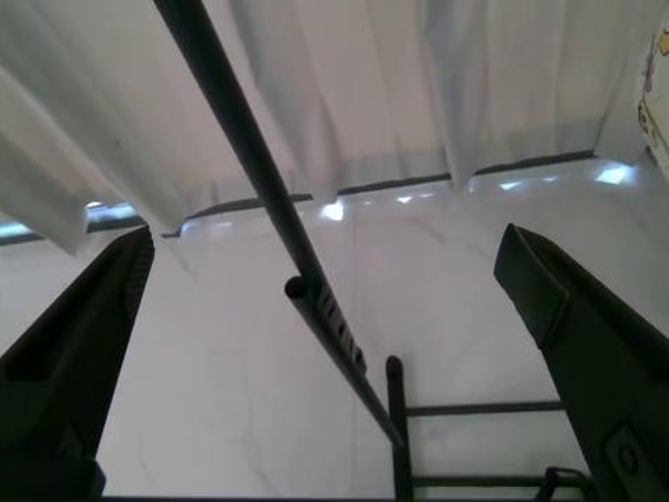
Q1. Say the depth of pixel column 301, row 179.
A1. about 1381 mm

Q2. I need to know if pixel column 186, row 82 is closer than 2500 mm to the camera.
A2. yes

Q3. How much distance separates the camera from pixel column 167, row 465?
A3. about 1092 mm

